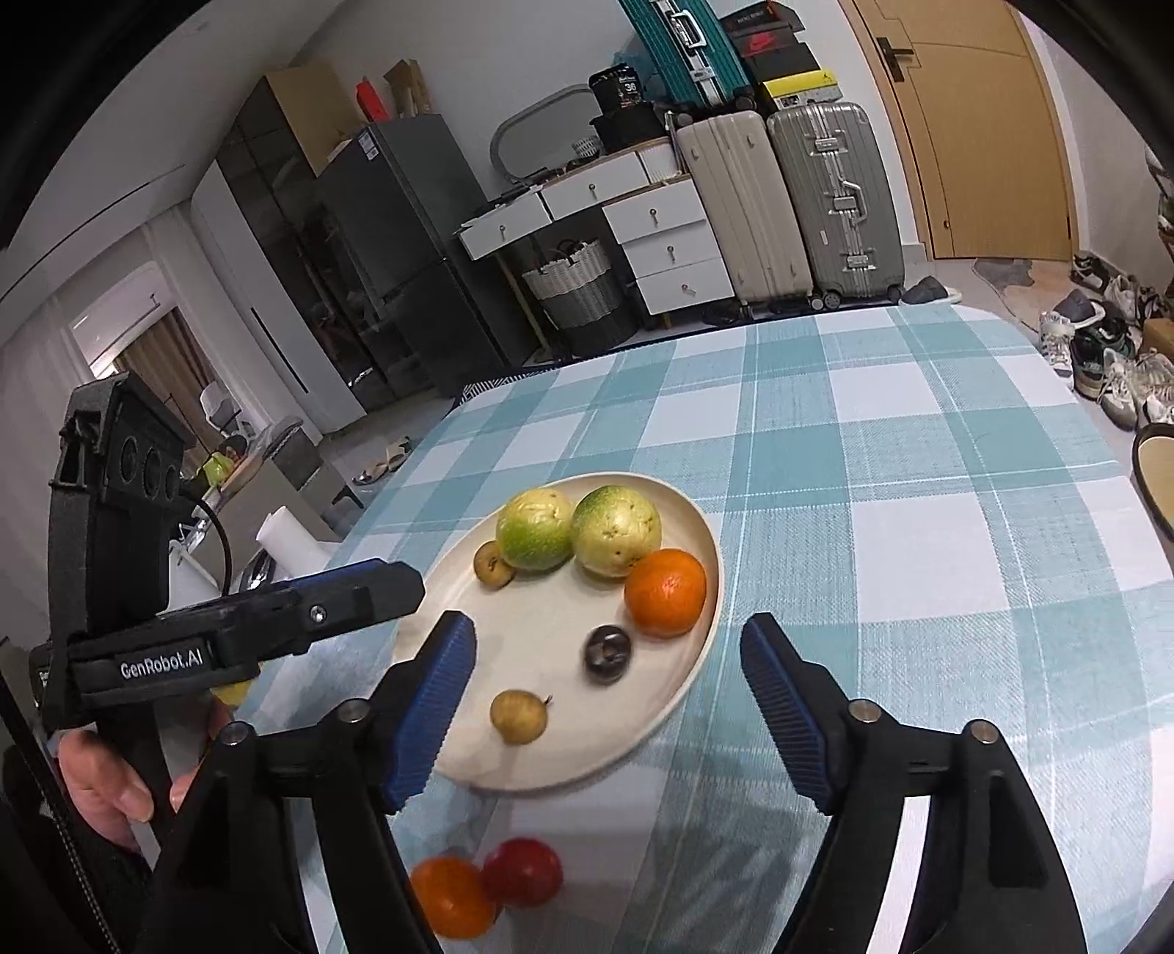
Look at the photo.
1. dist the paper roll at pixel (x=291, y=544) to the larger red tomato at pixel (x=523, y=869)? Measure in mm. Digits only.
629
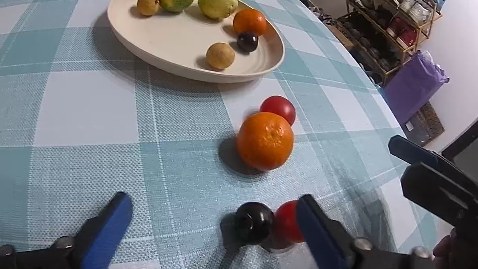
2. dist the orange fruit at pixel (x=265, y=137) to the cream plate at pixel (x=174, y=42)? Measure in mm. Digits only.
141
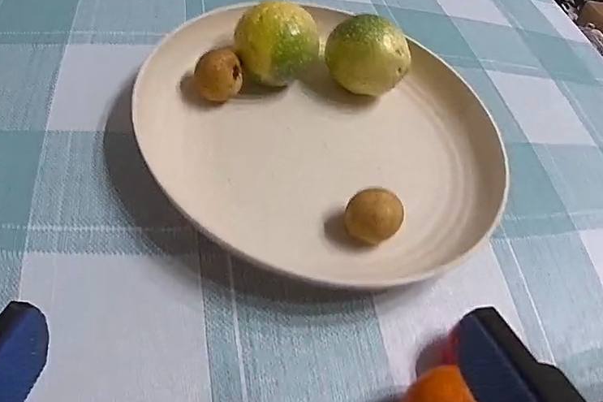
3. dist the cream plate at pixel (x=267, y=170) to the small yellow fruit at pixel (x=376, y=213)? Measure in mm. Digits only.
61
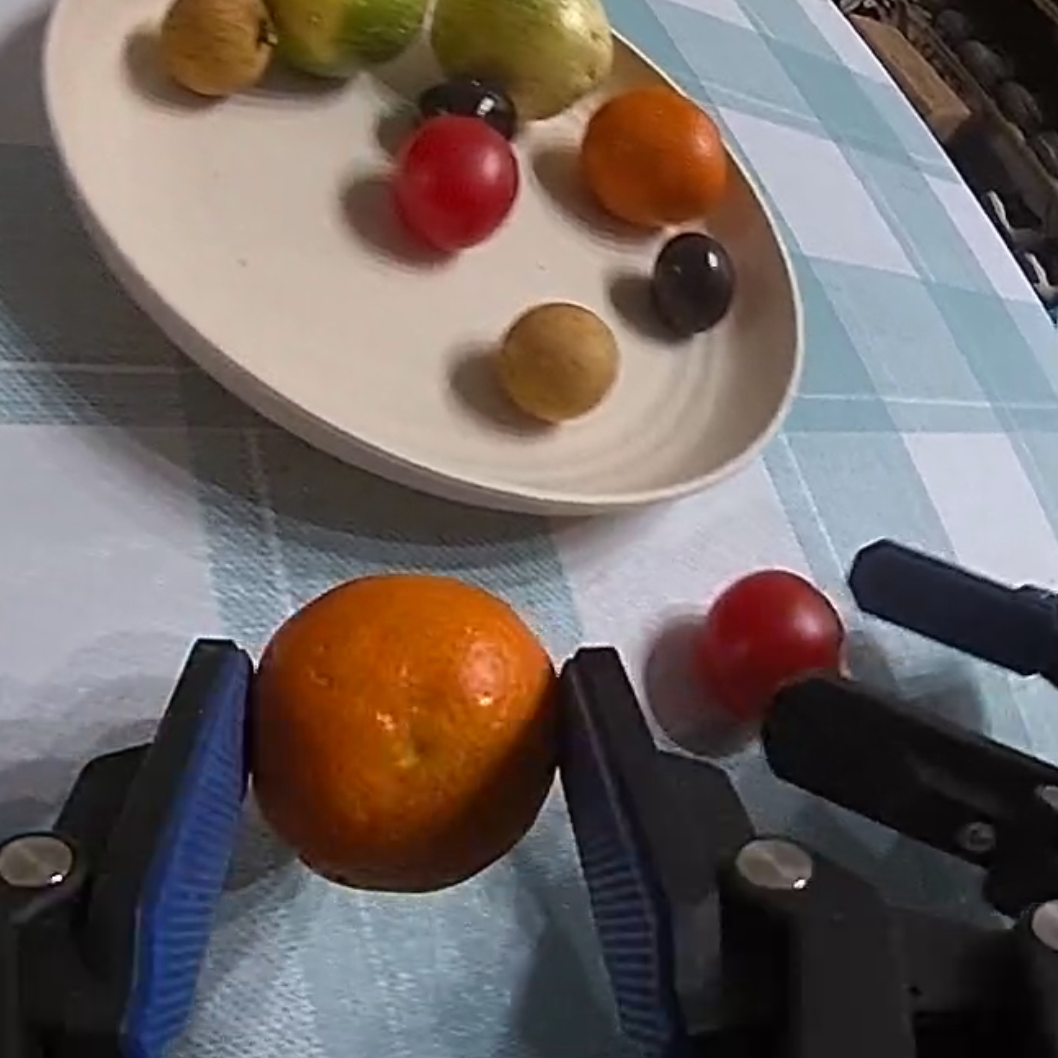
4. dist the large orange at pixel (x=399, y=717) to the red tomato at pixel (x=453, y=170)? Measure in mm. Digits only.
140
